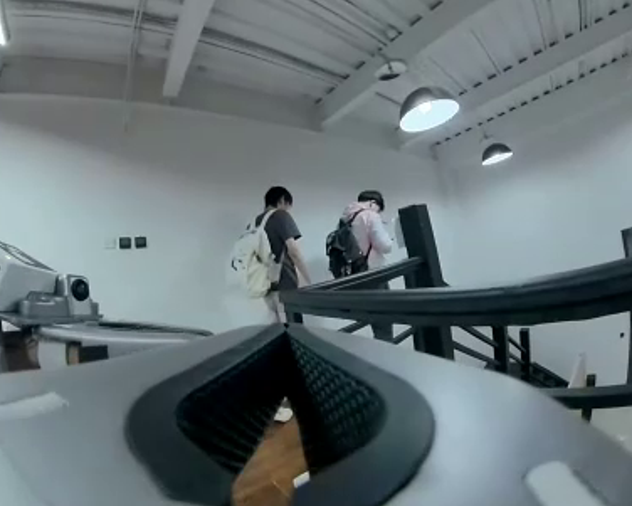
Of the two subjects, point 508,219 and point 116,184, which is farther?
point 508,219

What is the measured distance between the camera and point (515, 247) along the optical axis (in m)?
4.52

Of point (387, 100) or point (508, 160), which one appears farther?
point (508, 160)

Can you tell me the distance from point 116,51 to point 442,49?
3.42m

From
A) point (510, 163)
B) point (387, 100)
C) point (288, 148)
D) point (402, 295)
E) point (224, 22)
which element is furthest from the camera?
point (510, 163)

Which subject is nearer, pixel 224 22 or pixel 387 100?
pixel 224 22

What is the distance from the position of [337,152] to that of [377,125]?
1244 mm

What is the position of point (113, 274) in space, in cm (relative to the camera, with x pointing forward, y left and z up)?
(164.9, 155.4, -23.8)

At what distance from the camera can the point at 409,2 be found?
1.51 meters

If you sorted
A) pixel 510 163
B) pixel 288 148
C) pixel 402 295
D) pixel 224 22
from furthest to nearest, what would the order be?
pixel 510 163, pixel 288 148, pixel 224 22, pixel 402 295

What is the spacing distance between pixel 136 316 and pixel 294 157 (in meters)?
2.25

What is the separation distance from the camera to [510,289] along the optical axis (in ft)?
1.39

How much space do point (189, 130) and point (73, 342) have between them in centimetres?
249.0

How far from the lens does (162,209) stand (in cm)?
188.7

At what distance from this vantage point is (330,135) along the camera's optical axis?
311.2 cm

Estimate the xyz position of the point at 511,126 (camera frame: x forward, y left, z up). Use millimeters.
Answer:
(4023, -3997, 2288)

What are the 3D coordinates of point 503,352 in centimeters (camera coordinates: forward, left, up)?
(256.5, -209.9, -119.0)

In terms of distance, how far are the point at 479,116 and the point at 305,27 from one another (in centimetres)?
415.4

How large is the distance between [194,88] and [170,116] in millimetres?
436

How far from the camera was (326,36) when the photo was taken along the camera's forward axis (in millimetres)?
1838

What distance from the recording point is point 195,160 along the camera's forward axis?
2.06 meters

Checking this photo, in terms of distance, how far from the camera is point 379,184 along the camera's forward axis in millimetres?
3672

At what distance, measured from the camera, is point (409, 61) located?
195.8 cm
